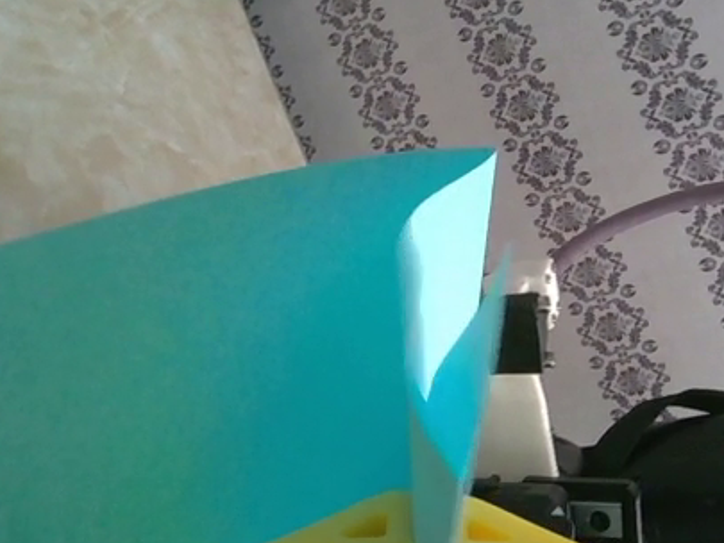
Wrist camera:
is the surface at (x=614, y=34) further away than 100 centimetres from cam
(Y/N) N
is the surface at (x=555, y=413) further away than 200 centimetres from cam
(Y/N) N
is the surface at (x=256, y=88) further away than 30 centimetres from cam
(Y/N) Y
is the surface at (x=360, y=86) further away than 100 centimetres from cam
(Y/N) N
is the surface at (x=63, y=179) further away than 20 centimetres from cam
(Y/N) Y
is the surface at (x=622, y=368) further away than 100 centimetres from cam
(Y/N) N
